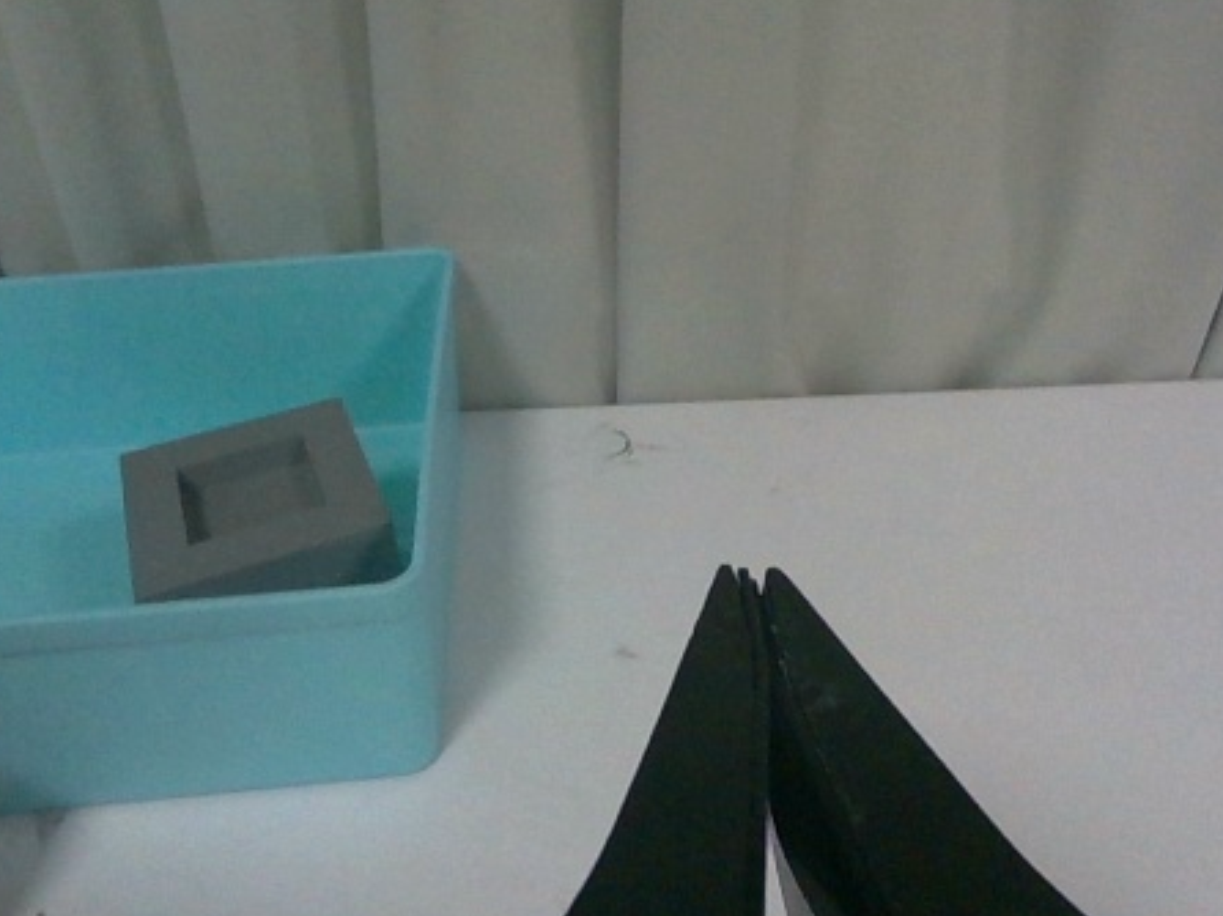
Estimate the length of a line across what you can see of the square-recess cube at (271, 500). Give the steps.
Real span: about 9.1 cm
Edges: (128, 516), (376, 489)
Span in the image = sqrt((376 - 128)^2 + (516 - 489)^2) = 249 px
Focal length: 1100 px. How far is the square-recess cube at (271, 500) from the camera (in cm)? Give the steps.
Distance from the camera = focal length * real span / span in the image = 1100 * 9.1 / 249 = 40.2 cm
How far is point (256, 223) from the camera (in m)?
0.52
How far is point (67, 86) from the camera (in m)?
0.47
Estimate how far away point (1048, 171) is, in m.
0.53
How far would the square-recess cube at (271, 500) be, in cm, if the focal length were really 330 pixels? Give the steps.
Distance from the camera = focal length * real span / span in the image = 330 * 9.1 / 249 = 12.1 cm
